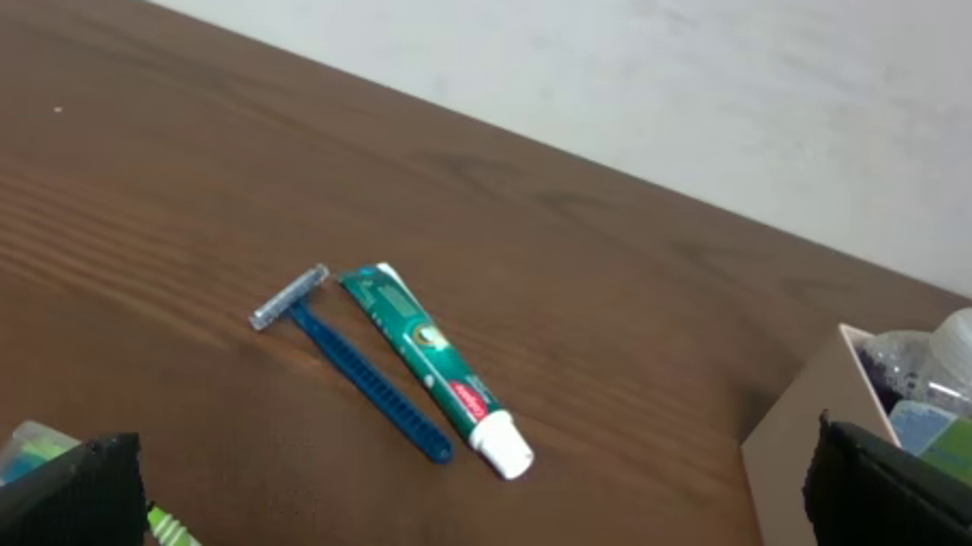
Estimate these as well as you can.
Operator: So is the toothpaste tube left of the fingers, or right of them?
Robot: left
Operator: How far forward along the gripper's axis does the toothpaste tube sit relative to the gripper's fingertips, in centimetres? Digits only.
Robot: 19.8
